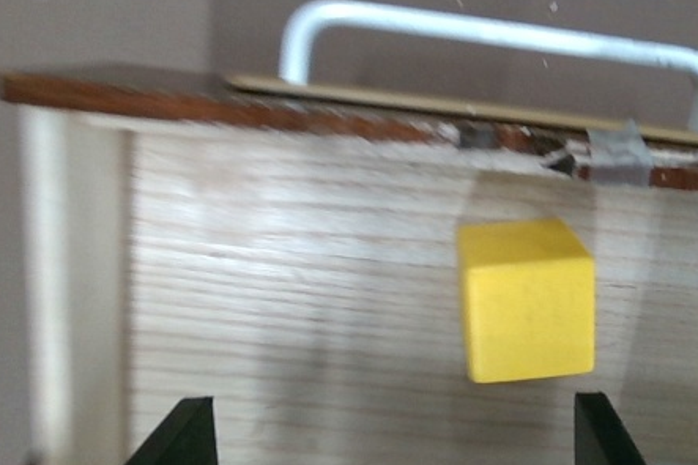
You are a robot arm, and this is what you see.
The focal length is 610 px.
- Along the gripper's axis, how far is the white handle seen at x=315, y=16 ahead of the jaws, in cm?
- Around 6.0 centimetres forward.
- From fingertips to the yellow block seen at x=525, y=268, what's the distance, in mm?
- Around 72 millimetres, I'd say.
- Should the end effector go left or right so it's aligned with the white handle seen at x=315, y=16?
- Left, I think.
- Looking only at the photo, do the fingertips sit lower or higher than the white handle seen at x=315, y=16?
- The fingertips are lower in the photo.
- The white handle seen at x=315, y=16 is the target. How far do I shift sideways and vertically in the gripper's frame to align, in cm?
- It's 3.0 centimetres left and 11.1 centimetres up in the gripper's frame.
